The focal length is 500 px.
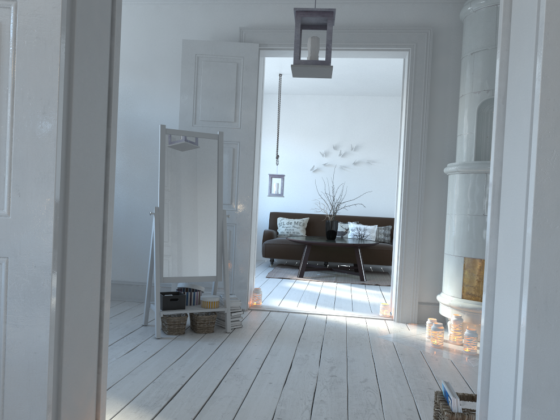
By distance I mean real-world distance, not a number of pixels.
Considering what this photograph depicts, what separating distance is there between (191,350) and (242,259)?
4.30ft

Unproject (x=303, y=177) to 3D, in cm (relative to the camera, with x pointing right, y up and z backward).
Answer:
(39, 54, -843)

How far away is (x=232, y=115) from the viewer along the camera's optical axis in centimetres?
439

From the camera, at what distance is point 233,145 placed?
14.4ft

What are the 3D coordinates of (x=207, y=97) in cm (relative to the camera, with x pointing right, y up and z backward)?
(-63, 98, -438)

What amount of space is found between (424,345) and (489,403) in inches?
83.2

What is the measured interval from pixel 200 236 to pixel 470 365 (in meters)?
2.04

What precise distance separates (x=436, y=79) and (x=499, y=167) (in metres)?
2.94

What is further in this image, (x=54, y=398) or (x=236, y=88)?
(x=236, y=88)

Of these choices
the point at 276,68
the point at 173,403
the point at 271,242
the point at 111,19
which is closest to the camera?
the point at 111,19

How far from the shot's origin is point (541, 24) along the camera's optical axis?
4.11ft

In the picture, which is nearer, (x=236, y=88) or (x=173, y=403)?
(x=173, y=403)

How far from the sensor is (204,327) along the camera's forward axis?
3615 mm

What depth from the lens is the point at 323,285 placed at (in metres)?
6.12

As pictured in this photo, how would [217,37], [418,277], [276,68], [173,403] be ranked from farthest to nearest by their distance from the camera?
1. [276,68]
2. [217,37]
3. [418,277]
4. [173,403]

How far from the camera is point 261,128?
15.5ft

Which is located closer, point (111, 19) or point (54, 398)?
point (54, 398)

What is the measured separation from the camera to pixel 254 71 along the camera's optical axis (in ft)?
14.4

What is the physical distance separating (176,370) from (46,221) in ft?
5.35

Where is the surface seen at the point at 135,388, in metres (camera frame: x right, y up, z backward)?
(-0.72, -0.90, -2.50)

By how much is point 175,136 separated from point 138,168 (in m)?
1.09

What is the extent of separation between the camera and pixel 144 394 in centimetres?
244

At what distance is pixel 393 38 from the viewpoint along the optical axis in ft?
14.0
